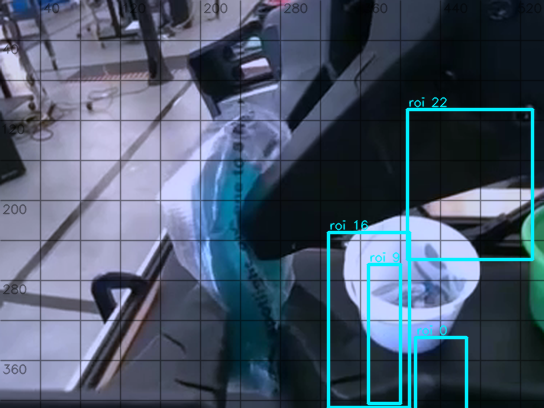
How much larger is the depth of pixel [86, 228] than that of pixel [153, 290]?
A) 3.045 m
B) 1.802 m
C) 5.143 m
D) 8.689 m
B
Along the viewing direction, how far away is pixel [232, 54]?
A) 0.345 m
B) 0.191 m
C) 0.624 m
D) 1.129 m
B
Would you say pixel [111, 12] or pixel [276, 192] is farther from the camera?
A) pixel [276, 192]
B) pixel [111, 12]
B
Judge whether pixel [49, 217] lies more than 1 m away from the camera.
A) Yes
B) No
A
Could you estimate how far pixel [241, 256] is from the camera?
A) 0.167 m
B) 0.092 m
B
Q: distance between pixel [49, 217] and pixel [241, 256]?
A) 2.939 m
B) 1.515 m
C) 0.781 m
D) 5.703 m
A
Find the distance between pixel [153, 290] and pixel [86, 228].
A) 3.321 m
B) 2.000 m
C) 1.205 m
B
